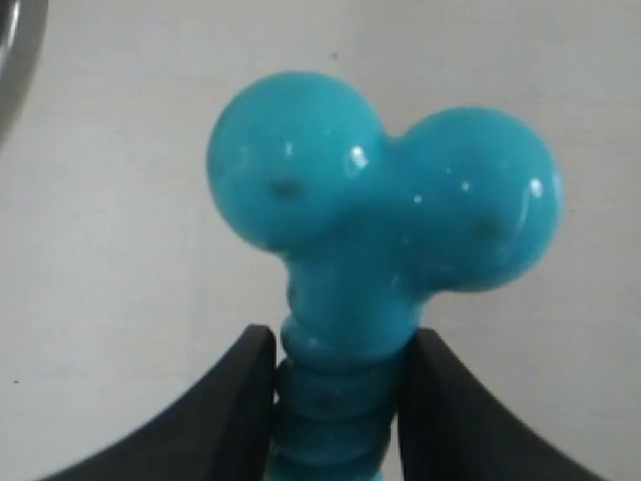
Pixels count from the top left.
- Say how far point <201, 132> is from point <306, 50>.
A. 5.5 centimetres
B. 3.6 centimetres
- A
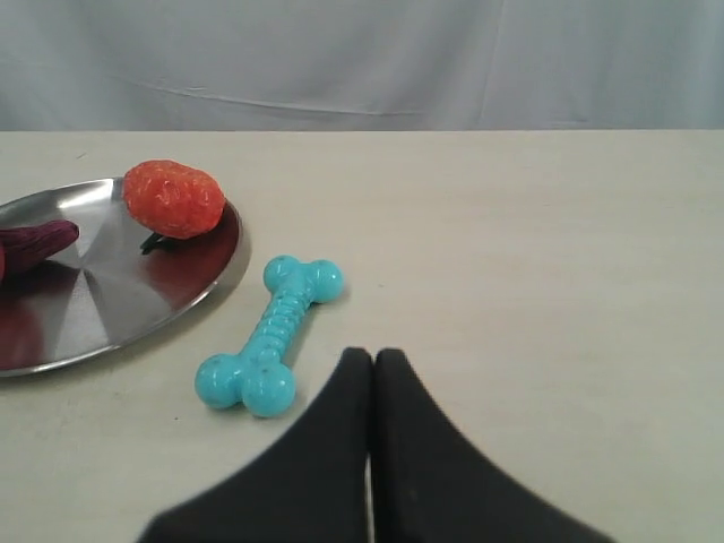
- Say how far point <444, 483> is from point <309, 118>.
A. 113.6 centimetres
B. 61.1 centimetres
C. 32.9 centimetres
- A
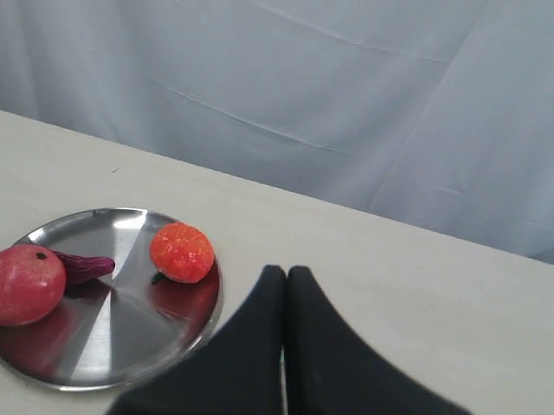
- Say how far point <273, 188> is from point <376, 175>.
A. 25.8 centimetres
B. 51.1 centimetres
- B
